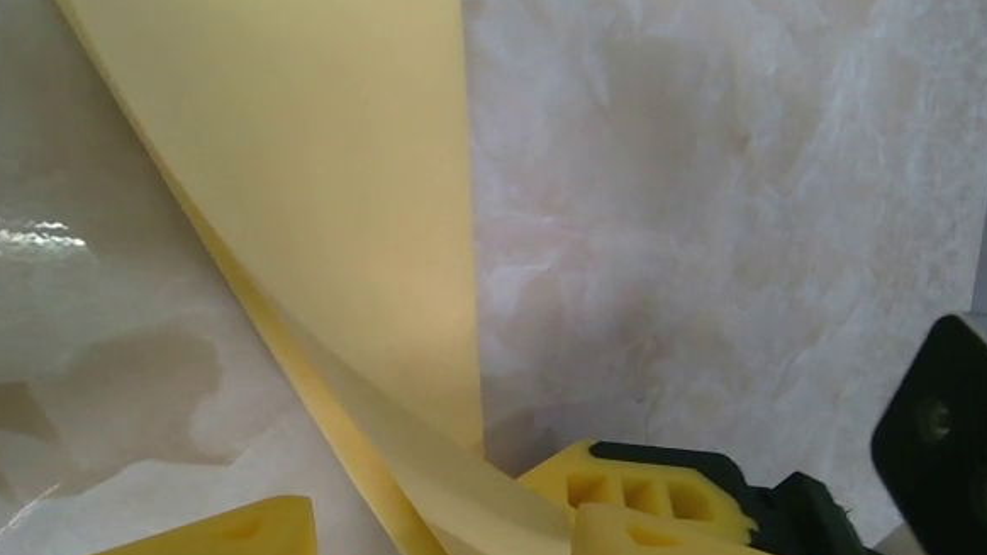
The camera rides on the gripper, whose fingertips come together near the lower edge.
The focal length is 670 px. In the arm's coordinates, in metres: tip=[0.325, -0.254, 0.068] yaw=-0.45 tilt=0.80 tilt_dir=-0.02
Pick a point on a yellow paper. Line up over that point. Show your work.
Yellow paper: at (295, 102)
Going straight down, the gripper lands at: (265, 431)
Error right in the image ~ 0.007 m
Error up in the image ~ 0.063 m
Image right, in the arm's axes = (cos(yaw), sin(yaw)) = (cos(-0.45), sin(-0.45)) = (0.900, -0.435)
Image up, in the arm's axes = (-sin(yaw), cos(yaw)) = (0.435, 0.900)
Move = error right * image right + error up * image up = 0.007 * (0.900, -0.435) + 0.063 * (0.435, 0.900) = (0.034, 0.054) m
Goal = tip + move = (0.325, -0.254) + (0.034, 0.054) = (0.359, -0.200) m
Length of the move = sqrt(0.034**2 + 0.054**2) = 0.064 m
Lined up to begin with (within 0.02 m)? 0.064 >= 0.02, so no
